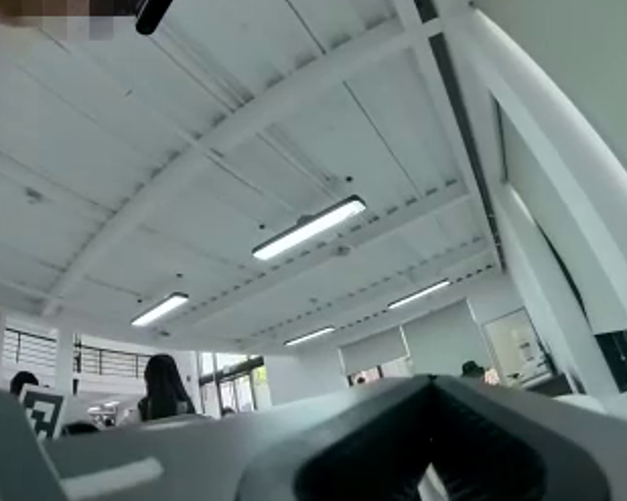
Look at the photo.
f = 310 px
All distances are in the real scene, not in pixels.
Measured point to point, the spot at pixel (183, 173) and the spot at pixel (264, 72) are 0.85 m apart.
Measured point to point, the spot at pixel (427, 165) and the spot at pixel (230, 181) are 1.66 m apart.
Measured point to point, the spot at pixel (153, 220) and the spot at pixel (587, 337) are 3.61 m apart.
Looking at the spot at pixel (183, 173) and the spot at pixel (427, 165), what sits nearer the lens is the spot at pixel (183, 173).
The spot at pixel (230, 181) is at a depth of 2.50 m.
